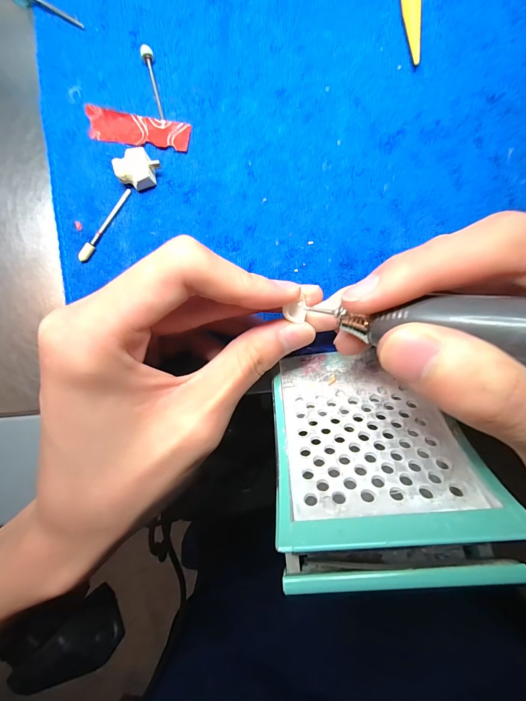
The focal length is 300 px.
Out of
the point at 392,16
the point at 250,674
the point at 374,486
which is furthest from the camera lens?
the point at 250,674

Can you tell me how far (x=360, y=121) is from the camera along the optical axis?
16.0cm

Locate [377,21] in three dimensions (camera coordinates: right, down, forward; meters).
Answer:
(0.061, -0.175, 0.160)

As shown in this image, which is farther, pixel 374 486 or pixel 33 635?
pixel 33 635

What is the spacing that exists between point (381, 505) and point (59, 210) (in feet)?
0.71

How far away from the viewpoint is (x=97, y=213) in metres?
0.17

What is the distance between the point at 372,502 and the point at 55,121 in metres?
0.25

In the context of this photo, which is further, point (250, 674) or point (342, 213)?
point (250, 674)

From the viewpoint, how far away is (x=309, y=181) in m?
0.16

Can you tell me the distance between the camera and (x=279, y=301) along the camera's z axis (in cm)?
11.7

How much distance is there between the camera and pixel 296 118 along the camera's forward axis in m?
0.16

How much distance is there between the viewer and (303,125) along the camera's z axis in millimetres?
163

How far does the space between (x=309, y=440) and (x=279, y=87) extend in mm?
185

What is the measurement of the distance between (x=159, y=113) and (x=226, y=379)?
158 millimetres

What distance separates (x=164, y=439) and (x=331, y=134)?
0.563ft

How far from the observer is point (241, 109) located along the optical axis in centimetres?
16.6

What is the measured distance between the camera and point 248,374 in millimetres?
125

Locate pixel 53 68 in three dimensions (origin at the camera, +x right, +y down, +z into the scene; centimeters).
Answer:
(-12.3, -16.6, 17.7)

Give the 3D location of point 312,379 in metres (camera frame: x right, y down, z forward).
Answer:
(0.025, 0.015, 0.153)

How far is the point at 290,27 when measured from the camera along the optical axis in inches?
6.51

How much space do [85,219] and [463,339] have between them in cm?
19.5

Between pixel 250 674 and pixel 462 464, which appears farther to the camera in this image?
pixel 250 674

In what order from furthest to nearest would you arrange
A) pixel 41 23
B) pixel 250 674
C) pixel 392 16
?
pixel 250 674 → pixel 41 23 → pixel 392 16
